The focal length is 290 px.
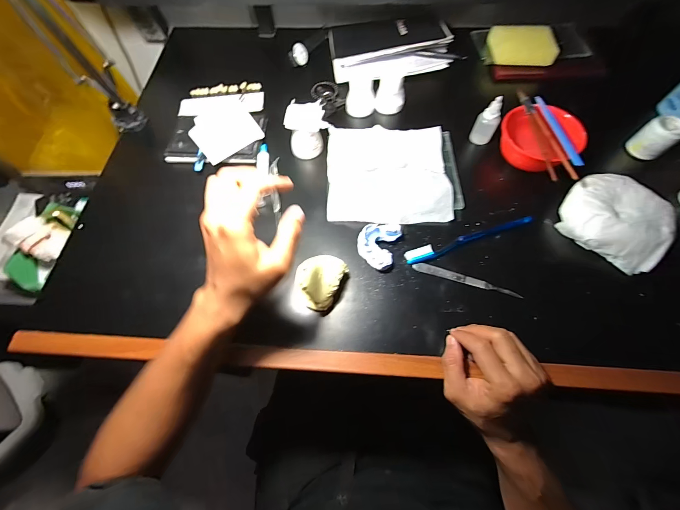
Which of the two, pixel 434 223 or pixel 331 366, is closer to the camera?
pixel 331 366

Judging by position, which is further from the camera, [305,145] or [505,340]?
[305,145]

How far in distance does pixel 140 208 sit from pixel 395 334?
16.64 inches

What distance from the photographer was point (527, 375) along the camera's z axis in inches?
11.38

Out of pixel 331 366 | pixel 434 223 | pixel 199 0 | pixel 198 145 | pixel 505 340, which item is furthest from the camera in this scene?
pixel 199 0

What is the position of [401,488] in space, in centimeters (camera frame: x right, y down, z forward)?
(9.6, 36.5, 45.8)

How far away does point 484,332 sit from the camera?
1.057 ft

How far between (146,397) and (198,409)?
2.55 inches

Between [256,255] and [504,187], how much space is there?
42.0cm

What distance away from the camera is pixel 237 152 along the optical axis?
469 mm

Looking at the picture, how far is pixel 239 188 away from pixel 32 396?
92.3 cm

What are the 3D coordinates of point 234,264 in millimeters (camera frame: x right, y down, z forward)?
(-97, 9, 267)

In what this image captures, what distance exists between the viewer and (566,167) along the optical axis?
392mm

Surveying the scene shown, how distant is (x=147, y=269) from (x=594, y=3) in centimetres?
90.2

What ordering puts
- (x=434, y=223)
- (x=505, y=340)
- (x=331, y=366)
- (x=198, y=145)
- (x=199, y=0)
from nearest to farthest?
(x=505, y=340) < (x=331, y=366) < (x=434, y=223) < (x=198, y=145) < (x=199, y=0)

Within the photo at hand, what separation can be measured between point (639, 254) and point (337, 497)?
1.762 feet

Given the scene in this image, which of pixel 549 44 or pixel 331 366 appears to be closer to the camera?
pixel 331 366

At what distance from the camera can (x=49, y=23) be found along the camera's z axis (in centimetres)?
37.8

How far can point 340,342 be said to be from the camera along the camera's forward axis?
362 mm

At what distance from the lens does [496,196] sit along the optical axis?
49.4cm

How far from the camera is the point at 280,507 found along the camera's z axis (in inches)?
18.41

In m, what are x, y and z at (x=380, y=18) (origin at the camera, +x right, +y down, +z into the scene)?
(0.087, -0.510, 0.631)

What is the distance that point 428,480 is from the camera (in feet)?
1.519
